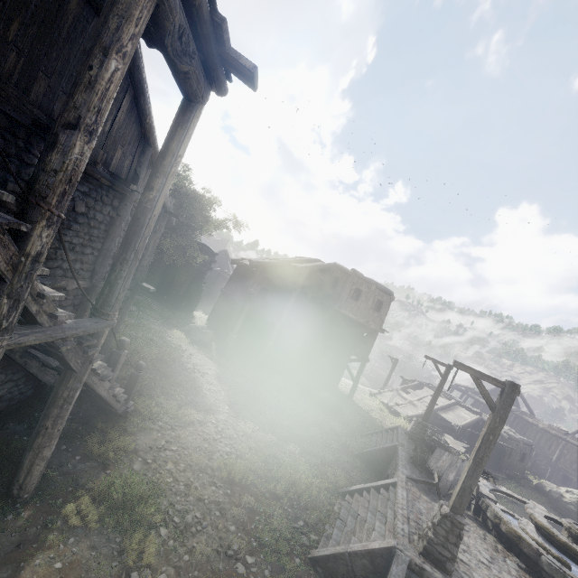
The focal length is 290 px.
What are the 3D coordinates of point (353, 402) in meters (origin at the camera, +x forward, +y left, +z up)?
(25.06, -5.60, -9.83)

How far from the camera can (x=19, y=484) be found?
5.53m

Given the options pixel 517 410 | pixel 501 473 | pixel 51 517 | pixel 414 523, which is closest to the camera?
pixel 51 517

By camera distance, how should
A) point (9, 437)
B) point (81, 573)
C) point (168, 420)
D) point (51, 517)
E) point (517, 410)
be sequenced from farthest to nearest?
point (517, 410)
point (168, 420)
point (9, 437)
point (51, 517)
point (81, 573)

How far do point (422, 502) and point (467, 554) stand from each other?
180 centimetres

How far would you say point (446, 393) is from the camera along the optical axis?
112 ft

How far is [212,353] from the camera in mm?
19391

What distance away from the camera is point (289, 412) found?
1666 centimetres

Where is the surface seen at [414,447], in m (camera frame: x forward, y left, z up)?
(15.23, -6.59, -8.36)

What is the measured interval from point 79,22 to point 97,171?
106 inches

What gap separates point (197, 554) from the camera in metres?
6.05

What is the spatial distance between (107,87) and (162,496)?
27.7 ft

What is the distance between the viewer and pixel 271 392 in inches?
699

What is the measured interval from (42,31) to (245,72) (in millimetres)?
3207

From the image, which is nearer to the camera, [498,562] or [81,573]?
[81,573]

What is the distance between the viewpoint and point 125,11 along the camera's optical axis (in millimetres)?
3430

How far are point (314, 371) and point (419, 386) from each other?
16.2m

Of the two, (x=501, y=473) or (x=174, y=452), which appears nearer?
(x=174, y=452)

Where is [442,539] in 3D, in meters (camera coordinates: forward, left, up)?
(7.05, -3.76, -6.11)

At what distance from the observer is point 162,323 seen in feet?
64.3

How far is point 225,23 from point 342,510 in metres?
12.8

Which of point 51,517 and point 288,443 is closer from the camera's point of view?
point 51,517

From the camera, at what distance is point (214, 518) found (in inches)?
285
